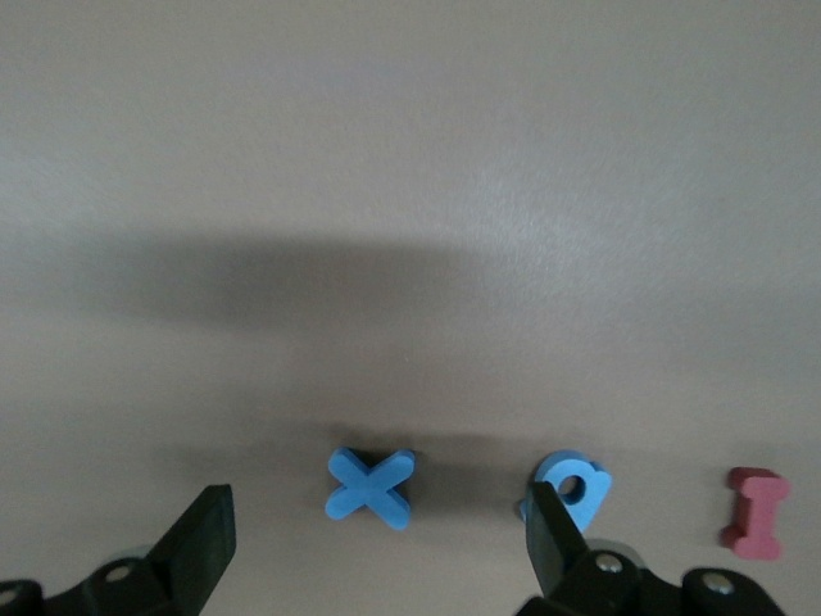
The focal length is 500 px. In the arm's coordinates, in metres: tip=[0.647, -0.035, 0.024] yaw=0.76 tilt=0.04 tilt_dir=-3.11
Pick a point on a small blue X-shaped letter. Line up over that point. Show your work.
Small blue X-shaped letter: at (371, 488)
Where the gripper would land: (386, 462)
Error right in the image ≈ -0.006 m
Error up in the image ≈ -0.011 m
Image right, in the arm's axes = (cos(yaw), sin(yaw)) = (cos(0.76), sin(0.76)) = (0.725, 0.689)
Image up, in the arm's axes = (-sin(yaw), cos(yaw)) = (-0.689, 0.725)
Move = error right × image right + error up × image up = -0.006 × (0.725, 0.689) + (-0.011) × (-0.689, 0.725) = (0.003, -0.012) m
Goal = tip + move = (0.647, -0.035) + (0.003, -0.012) = (0.650, -0.047) m
Length of the move = √(0.003² + (-0.012)²) = 0.012 m
Lined up already (within 0.02 m)? 0.012 < 0.02, so yes
